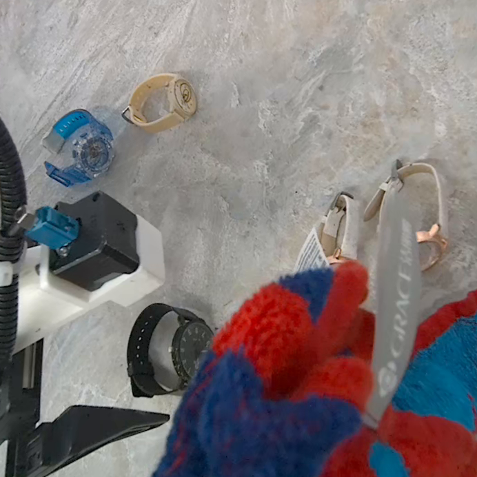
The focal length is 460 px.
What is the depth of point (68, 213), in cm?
22.5
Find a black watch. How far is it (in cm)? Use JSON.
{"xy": [190, 343], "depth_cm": 32.5}
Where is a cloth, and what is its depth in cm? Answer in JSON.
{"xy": [273, 438], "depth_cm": 7.3}
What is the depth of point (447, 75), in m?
0.32
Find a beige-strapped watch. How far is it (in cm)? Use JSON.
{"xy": [171, 82], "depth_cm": 40.3}
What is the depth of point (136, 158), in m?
0.44
